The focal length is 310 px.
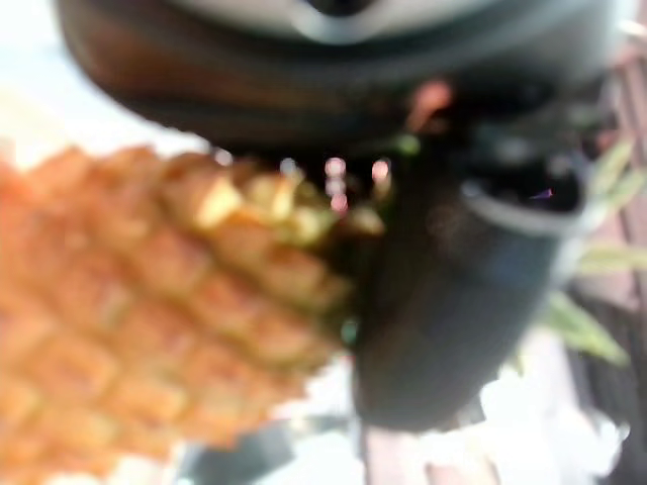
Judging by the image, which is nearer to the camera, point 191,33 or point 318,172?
point 191,33

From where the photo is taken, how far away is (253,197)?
3.02 inches

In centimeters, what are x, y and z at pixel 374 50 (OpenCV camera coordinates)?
(0.5, -2.8, 4.2)

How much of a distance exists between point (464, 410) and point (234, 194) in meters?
0.076

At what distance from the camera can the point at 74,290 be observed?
0.072m

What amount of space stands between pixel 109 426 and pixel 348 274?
2.83 inches

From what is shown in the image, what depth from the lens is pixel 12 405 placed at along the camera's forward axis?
69mm

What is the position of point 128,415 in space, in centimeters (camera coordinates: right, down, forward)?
(-5.3, 4.1, 7.7)

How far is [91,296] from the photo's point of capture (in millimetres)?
72

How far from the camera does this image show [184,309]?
0.243 feet

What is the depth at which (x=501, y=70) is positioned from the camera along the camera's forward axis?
0.043m

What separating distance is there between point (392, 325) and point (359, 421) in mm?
34

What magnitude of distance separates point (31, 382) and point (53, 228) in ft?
0.119

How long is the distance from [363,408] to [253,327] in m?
0.035

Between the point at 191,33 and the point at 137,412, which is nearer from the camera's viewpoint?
the point at 191,33

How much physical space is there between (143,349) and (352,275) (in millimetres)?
54

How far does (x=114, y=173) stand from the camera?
0.082 m

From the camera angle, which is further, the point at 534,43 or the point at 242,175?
the point at 242,175

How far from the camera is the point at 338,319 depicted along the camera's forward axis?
0.265ft

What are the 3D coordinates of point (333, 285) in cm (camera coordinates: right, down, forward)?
(-0.1, 0.8, 7.8)

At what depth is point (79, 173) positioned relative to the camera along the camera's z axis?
0.271 feet
